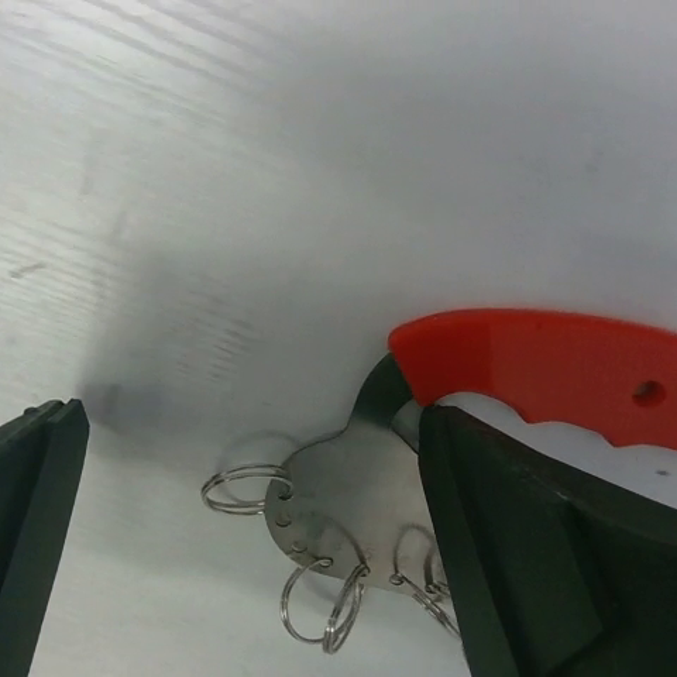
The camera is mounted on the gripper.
the red grip sideways distance from gripper ... 8.5 centimetres to the right
